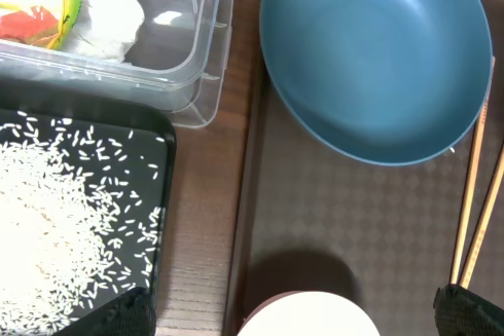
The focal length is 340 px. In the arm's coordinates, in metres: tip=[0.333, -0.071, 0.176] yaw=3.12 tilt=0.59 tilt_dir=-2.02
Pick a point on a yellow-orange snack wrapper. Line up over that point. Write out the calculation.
Yellow-orange snack wrapper: at (12, 24)
Spot straight below the gripper: (230, 243)
Gap right in the image ≈ -0.148 m
Gap up in the image ≈ 0.148 m
Image right, in the arm's axes = (cos(yaw), sin(yaw)) = (cos(3.12), sin(3.12)) = (-1.000, 0.022)
Image up, in the arm's axes = (-sin(yaw), cos(yaw)) = (-0.022, -1.000)
Move = gap right * image right + gap up * image up = -0.148 * (-1.000, 0.022) + 0.148 * (-0.022, -1.000) = (0.145, -0.151) m
Goal = tip + move = (0.333, -0.071) + (0.145, -0.151) = (0.478, -0.222) m
Length of the move = sqrt(0.145^2 + (-0.151)^2) = 0.209 m
Lined up before the move (within 0.02 m)? 0.209 >= 0.02, so no
